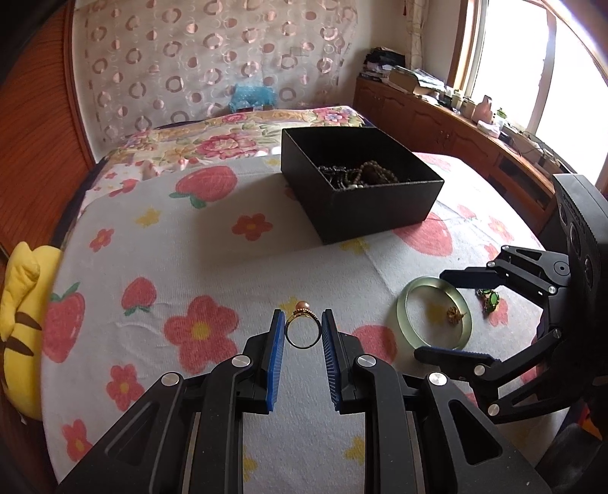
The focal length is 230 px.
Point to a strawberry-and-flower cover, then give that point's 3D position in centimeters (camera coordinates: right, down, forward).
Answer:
(212,243), at (-7.8, -1.3, 19.0)

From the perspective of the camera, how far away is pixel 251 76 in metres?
1.45

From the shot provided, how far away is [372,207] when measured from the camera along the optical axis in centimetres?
18.0

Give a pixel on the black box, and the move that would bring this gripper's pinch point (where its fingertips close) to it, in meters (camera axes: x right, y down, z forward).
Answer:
(380, 204), offset (0.062, -0.078, 0.049)

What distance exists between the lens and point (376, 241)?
20.6cm

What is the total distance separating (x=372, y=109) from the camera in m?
1.68

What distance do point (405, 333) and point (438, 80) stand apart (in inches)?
77.44

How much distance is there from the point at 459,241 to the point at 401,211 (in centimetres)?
9.0

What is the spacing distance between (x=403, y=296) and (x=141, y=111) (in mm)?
2137

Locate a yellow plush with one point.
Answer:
[19, 323]

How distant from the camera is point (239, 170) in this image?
26.4cm

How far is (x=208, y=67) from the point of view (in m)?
1.24

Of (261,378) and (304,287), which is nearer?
(261,378)

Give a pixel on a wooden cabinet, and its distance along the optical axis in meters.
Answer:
(437, 122), 1.140 meters

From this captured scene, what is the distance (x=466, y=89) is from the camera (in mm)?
1178

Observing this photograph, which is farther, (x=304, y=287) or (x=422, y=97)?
(x=422, y=97)

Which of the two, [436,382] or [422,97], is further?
[422,97]

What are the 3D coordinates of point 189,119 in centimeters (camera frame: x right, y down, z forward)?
(-94.2, -114.2, 151.5)

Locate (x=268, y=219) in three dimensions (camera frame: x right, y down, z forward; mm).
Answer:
(-33, -36, 213)

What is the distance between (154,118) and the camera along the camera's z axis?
4.471 ft

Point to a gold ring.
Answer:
[302, 329]

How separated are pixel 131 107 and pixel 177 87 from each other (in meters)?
0.42
